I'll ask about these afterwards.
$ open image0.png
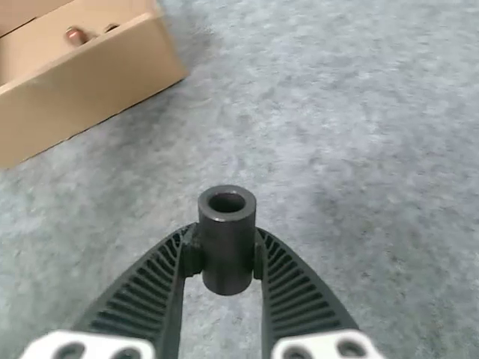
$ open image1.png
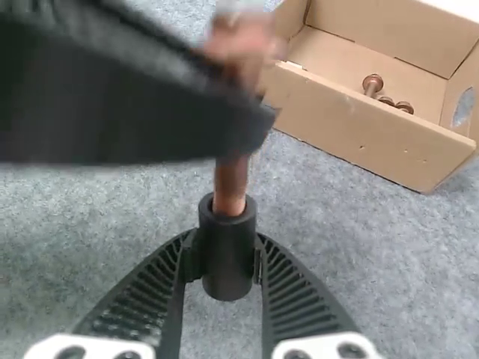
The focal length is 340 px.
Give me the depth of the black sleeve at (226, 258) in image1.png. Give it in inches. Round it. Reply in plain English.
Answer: I'd estimate 5 inches.
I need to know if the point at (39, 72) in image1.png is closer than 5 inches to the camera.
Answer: yes
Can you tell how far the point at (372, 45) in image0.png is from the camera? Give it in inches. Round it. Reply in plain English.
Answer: The point at (372, 45) in image0.png sits about 11 inches away.
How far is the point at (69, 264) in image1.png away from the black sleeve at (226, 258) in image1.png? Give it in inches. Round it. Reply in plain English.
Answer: I get 6 inches.
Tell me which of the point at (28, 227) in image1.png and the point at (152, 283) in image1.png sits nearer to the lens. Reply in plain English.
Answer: The point at (152, 283) in image1.png.
